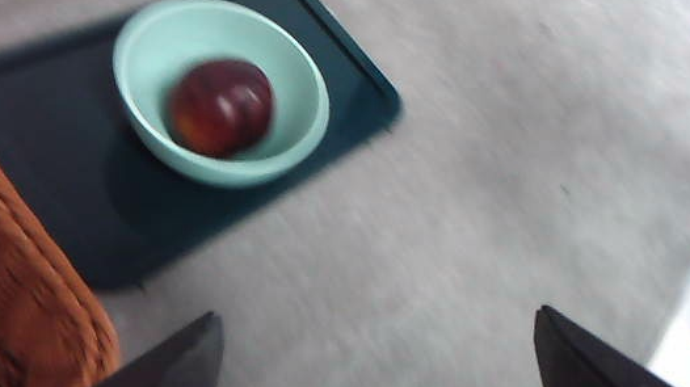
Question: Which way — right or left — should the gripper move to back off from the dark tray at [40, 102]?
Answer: Right

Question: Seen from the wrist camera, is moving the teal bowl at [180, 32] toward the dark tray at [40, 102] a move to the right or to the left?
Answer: Left

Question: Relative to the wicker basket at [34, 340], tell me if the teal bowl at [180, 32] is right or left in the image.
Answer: Right

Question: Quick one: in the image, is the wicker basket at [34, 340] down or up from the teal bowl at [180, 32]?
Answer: Down

